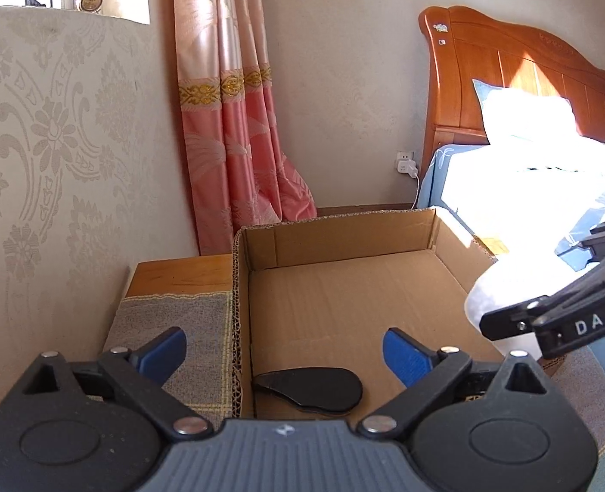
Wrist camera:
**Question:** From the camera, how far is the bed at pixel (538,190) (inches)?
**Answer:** 34.2

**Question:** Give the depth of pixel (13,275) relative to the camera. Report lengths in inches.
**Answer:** 6.7

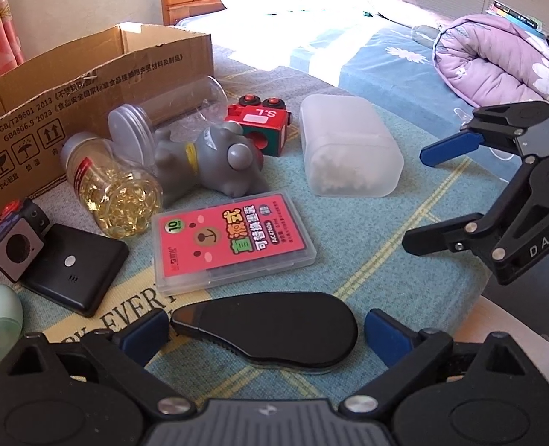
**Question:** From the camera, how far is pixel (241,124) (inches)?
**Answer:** 9.2

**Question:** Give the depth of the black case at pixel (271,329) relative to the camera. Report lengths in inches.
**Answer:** 5.3

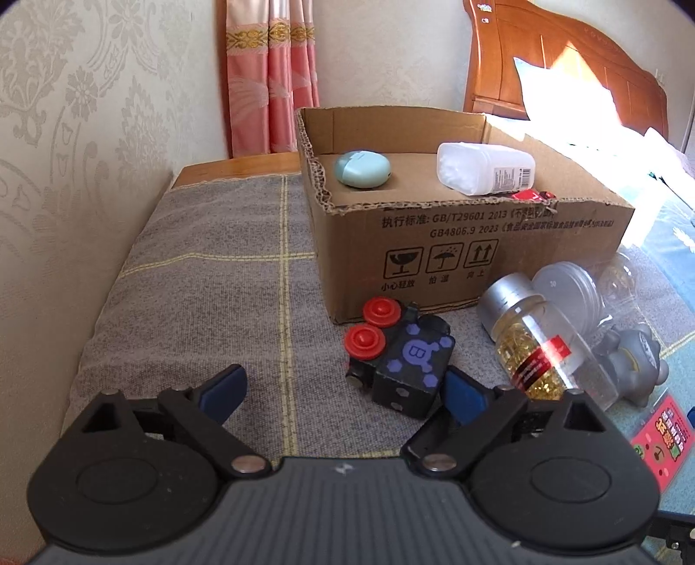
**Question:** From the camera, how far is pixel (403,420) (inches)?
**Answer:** 5.9

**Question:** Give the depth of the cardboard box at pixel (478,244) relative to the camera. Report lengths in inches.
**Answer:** 6.5

